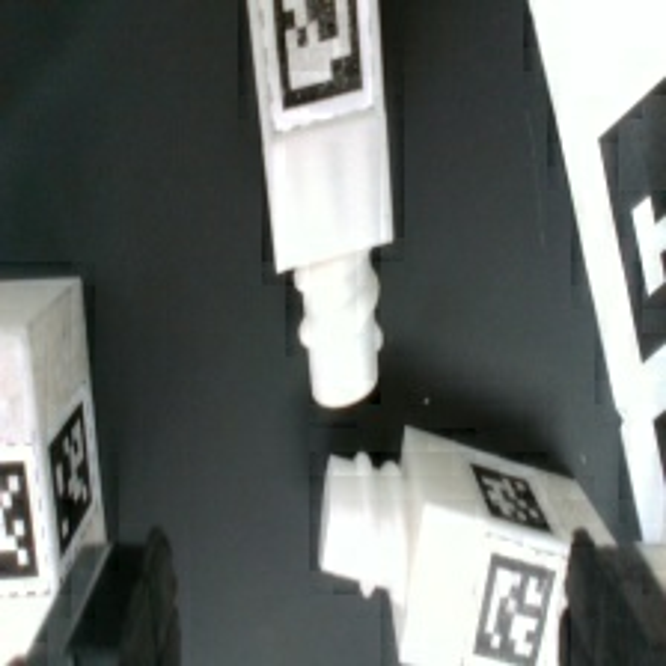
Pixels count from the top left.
(1) What's the camera's distance to pixel <72, 52>, in cm?
Solution: Around 13.7 centimetres.
(2) depth of pixel <286, 34>
Measure in cm.
Solution: 11.1 centimetres.
(3) Find the depth of pixel <349, 272>. Measure in cm.
Solution: Estimated at 12.6 centimetres.
(4) How much distance separates the camera from pixel <60, 69>, in cm?
Solution: That's 13.7 centimetres.
(5) How far away does pixel <126, 63> sit from the point where this was shot, in cm?
Solution: That's 13.8 centimetres.
(6) How far is pixel <313, 286> from me, looking through this camera, in cm?
Solution: Maybe 12.7 centimetres.
